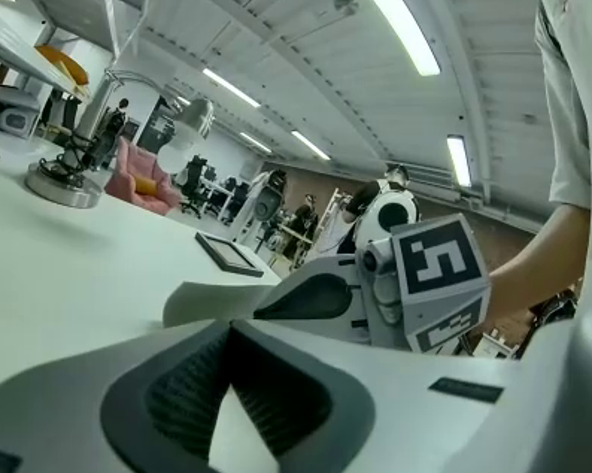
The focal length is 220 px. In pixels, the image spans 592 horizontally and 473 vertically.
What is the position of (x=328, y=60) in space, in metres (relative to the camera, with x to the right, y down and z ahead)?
(0.546, -2.185, 2.426)

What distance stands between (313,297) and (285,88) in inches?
161.98

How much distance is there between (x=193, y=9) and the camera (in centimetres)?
188.4

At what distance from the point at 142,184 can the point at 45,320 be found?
212.5cm

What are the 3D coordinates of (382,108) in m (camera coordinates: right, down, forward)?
(1.358, -1.807, 3.044)

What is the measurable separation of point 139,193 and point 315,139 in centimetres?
382.1

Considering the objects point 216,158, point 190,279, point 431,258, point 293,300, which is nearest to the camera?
point 431,258

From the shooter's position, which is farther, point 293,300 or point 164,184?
point 164,184

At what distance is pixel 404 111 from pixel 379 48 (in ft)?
3.691

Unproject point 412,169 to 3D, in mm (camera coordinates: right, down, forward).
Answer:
(2316, -1227, 4289)

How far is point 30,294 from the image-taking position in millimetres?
101

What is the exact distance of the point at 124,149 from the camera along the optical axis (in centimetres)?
159.3

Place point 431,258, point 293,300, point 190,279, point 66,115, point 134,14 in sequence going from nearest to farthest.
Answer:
1. point 431,258
2. point 293,300
3. point 190,279
4. point 66,115
5. point 134,14

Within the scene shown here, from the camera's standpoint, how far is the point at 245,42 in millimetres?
2455

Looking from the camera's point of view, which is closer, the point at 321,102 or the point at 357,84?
the point at 357,84

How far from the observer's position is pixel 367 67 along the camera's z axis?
2.333 meters

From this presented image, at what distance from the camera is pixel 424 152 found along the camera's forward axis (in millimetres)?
3734

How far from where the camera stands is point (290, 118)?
4293 millimetres

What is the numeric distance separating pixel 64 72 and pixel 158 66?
4237mm

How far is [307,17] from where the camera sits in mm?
1696

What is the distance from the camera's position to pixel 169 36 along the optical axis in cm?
257.0

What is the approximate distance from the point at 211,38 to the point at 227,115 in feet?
5.253

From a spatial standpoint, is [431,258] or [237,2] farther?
[237,2]
